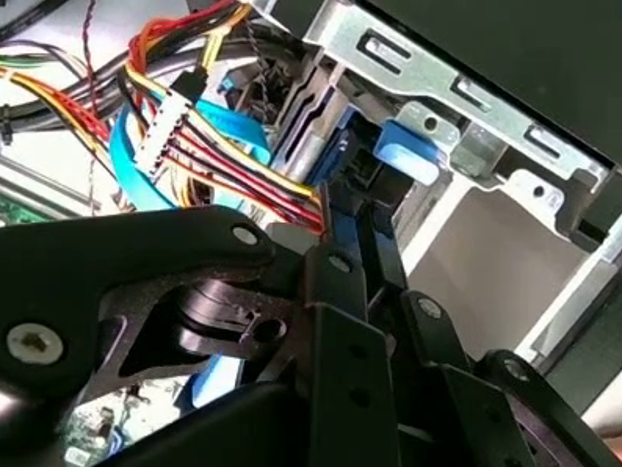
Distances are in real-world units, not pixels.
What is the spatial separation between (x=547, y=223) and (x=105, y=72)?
170 mm

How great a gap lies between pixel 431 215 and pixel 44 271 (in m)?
0.114

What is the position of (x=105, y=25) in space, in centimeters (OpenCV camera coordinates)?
(-9.3, -9.4, 28.5)

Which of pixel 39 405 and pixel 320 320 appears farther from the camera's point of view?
pixel 320 320

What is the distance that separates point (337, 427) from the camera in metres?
0.076

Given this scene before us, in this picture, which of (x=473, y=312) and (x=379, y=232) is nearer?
(x=379, y=232)

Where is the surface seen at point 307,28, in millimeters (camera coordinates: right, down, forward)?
(-1, -45, 138)

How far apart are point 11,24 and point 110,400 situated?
0.657 feet

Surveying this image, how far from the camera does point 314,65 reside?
237mm

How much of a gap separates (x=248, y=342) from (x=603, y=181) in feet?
0.333

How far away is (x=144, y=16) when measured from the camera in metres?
0.286

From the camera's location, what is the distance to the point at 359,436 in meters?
0.076

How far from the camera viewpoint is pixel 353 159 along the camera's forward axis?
0.168m

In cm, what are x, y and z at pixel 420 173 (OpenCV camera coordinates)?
(2.8, -1.5, 15.8)

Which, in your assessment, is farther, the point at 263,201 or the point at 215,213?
the point at 263,201

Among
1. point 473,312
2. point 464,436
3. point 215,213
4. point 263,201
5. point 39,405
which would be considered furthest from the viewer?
point 473,312

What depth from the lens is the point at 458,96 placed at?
0.145 m

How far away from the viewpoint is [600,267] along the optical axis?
0.165m

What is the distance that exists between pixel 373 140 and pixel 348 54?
0.031 meters

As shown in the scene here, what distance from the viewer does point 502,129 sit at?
14.9 centimetres

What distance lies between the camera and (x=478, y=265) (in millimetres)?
259

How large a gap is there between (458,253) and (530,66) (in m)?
0.152

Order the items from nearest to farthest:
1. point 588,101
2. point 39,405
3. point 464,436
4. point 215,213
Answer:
point 39,405 < point 464,436 < point 215,213 < point 588,101
